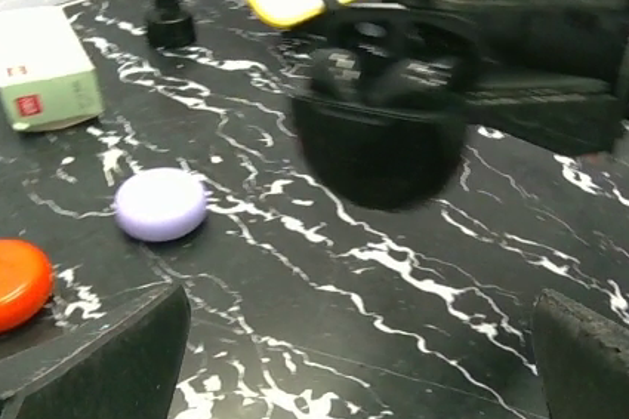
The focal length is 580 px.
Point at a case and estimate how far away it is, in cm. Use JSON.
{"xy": [382, 125], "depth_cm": 13.5}
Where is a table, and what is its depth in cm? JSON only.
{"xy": [389, 361], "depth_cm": 27.6}
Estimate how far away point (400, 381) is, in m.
0.269
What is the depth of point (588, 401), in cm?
11.2
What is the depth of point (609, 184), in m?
0.394
